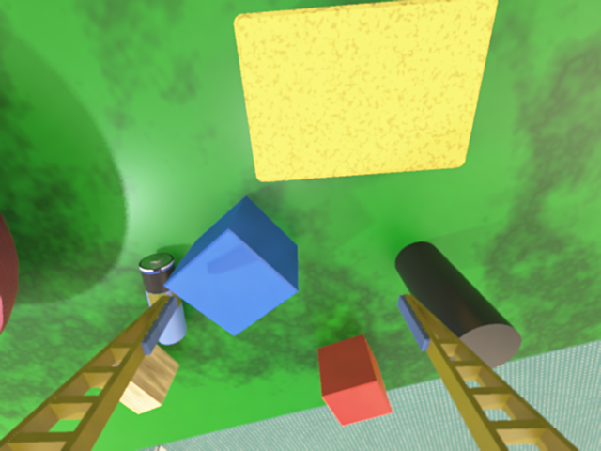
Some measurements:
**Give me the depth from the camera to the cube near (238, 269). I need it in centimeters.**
Its depth is about 13.2 cm.

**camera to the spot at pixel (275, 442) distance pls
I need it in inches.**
About 71.1 in from the camera.

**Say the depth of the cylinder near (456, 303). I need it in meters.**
Close to 0.131 m.

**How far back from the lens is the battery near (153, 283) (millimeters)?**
I'd say 172 mm.

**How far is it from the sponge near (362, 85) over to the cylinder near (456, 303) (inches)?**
Roughly 4.5 in.

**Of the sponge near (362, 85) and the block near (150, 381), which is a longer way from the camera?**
The block, by depth.

